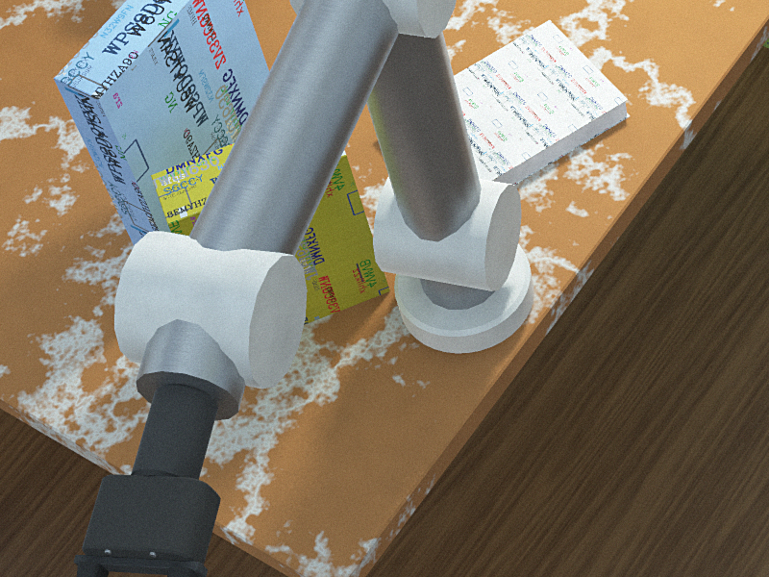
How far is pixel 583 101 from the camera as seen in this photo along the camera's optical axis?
1940 millimetres

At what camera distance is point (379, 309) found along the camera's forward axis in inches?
73.73

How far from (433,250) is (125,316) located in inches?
16.09

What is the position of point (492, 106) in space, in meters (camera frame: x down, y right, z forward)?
(-0.177, 0.105, 1.958)

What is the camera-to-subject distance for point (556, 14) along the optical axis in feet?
6.717

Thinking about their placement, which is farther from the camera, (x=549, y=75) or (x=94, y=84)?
(x=549, y=75)

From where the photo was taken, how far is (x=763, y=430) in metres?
2.462

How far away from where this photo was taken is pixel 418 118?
160.0 centimetres

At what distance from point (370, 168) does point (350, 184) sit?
22.6cm

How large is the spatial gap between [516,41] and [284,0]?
0.279 meters

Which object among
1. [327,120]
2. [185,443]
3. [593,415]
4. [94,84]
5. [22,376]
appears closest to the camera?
[185,443]

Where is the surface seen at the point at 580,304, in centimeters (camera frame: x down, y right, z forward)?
(2.1, 25.5, 262.2)

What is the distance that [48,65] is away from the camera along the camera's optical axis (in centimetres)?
214.3

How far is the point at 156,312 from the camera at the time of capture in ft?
4.539

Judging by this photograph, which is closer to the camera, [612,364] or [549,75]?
[549,75]

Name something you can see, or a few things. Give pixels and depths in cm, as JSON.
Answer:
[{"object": "box", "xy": [161, 94], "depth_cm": 178.0}]

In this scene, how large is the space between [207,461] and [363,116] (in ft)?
1.347

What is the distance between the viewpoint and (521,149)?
6.298 ft
